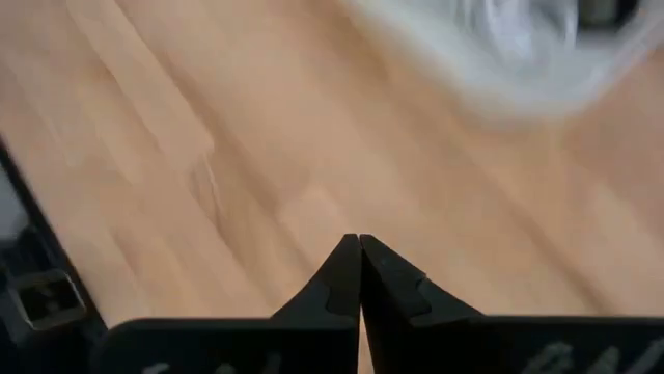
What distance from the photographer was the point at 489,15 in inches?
9.44

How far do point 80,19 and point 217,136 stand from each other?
223mm

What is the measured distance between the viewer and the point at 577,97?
0.720ft

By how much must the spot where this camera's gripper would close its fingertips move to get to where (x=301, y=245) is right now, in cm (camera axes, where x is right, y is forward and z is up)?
(-3.4, 16.0, -2.7)

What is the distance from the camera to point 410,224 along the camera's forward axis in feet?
0.814

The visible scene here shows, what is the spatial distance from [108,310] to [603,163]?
0.425 metres

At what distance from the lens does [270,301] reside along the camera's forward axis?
27.3 centimetres

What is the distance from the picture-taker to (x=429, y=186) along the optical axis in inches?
9.70

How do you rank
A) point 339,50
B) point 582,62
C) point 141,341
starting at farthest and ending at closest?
point 339,50, point 582,62, point 141,341

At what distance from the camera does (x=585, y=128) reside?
0.219 meters

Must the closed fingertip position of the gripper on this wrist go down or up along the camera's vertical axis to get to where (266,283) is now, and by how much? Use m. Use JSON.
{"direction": "down", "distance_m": 0.059}

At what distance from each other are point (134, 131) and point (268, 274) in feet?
0.639

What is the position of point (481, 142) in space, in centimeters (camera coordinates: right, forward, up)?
(10.8, 23.8, 3.2)

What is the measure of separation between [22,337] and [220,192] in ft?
0.657

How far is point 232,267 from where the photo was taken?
0.935ft

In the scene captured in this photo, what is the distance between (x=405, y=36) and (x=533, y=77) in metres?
0.095

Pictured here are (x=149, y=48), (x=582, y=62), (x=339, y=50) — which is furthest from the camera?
(x=149, y=48)

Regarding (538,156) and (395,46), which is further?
(395,46)

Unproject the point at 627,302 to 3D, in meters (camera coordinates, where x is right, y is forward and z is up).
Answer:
(0.185, 0.207, -0.071)

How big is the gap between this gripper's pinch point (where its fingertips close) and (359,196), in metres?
0.152

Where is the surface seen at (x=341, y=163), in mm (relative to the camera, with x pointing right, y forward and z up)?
(9, 266, 20)

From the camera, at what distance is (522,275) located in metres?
0.225

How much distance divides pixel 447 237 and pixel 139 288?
27.7 centimetres

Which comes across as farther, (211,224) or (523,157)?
(211,224)

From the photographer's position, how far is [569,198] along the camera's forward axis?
22.0cm

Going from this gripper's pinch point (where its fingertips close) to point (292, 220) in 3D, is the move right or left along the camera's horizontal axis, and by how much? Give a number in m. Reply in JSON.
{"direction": "left", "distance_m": 0.042}
